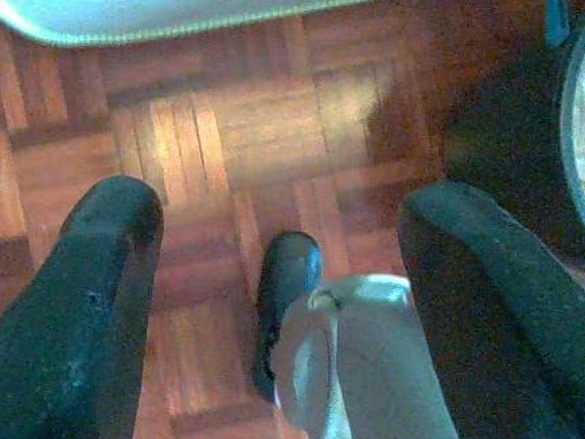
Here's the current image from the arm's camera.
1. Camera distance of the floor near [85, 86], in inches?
Estimated at 23.9 inches.
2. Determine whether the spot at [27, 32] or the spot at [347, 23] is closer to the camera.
Closer: the spot at [27, 32]
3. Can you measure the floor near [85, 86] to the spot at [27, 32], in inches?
Approximately 4.6 inches.
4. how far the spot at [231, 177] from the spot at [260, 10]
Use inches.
Somewhere around 7.6 inches.
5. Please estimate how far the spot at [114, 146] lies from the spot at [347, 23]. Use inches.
The distance is about 12.2 inches.
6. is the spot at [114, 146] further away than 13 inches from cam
yes
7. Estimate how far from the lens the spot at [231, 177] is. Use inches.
It's 25.2 inches away.
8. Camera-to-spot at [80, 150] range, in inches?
The camera is 24.2 inches from the spot at [80, 150].
